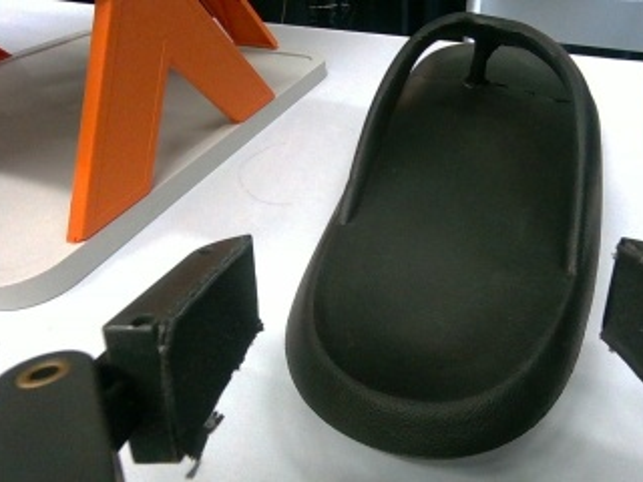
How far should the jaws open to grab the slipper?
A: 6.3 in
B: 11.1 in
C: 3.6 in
C: 3.6 in
